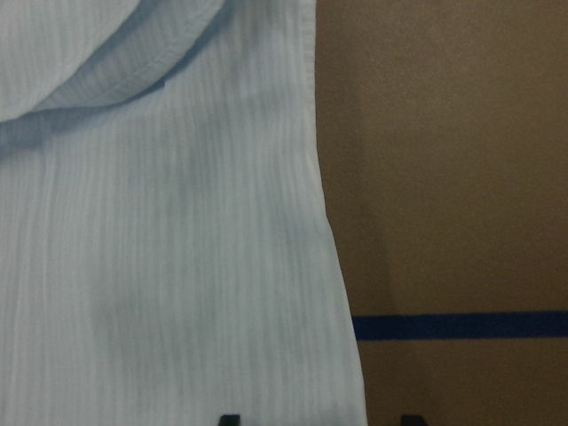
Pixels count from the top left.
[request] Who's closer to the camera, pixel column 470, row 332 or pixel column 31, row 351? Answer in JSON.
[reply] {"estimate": "pixel column 470, row 332"}
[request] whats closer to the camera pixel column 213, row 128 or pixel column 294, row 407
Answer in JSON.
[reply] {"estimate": "pixel column 294, row 407"}
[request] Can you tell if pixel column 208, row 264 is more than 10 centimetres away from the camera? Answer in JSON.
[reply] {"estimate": true}
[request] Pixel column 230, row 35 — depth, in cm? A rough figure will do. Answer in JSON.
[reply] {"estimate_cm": 18}
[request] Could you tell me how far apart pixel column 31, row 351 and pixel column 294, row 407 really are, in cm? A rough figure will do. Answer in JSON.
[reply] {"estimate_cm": 12}
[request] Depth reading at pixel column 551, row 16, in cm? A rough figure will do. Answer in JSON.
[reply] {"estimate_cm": 17}
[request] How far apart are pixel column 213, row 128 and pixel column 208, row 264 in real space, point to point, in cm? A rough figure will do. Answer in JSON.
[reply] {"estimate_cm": 6}
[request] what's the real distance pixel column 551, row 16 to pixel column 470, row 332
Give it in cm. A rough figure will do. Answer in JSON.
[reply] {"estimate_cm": 13}
